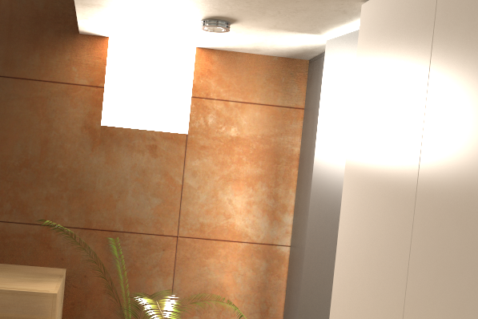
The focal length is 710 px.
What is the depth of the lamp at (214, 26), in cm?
409.7
